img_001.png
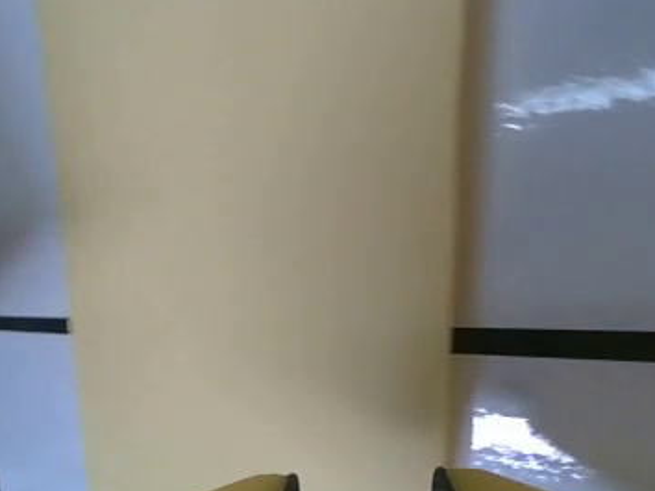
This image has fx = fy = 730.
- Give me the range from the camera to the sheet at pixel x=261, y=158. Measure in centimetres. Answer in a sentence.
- In camera coordinates, the sheet at pixel x=261, y=158 has a depth of 11.8 centimetres.
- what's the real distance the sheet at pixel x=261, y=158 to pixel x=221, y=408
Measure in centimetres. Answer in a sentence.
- The segment joining the sheet at pixel x=261, y=158 and pixel x=221, y=408 has a length of 5.0 centimetres.
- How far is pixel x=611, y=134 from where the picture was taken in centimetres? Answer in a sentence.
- The depth at pixel x=611, y=134 is 8.5 centimetres.
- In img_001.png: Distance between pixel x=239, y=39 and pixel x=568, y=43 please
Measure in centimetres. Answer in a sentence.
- distance from pixel x=239, y=39 to pixel x=568, y=43 is roughly 5.2 centimetres
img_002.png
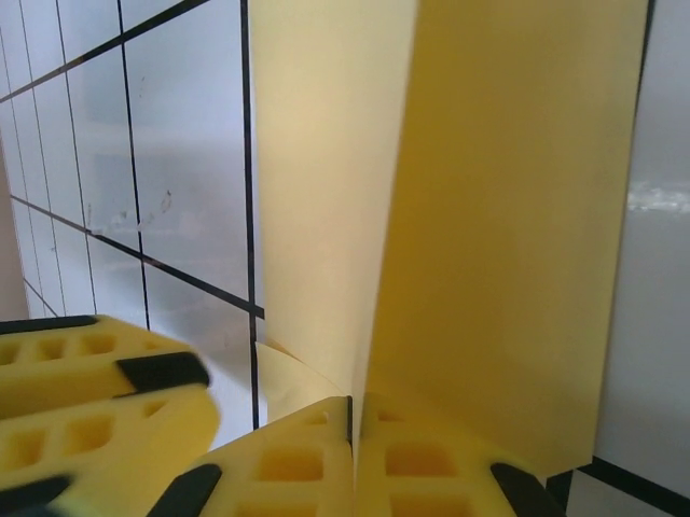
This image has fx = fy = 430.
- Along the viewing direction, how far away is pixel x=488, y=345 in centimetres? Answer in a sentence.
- Looking through the camera, pixel x=488, y=345 is about 8.2 centimetres away.
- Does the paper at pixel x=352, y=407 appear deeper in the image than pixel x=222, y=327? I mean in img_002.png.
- No.
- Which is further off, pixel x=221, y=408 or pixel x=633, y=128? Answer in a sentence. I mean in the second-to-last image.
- Ranking pixel x=221, y=408 and pixel x=633, y=128 by depth, the farther comes out as pixel x=221, y=408.
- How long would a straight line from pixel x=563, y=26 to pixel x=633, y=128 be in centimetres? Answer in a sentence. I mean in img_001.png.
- The straight-line distance between pixel x=563, y=26 and pixel x=633, y=128 is 1.5 centimetres.
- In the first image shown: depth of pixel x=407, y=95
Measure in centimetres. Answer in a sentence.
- The depth of pixel x=407, y=95 is 10.0 centimetres.
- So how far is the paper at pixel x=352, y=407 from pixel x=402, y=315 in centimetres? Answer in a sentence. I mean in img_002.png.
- Measured point to point, the paper at pixel x=352, y=407 and pixel x=402, y=315 are 2.4 centimetres apart.
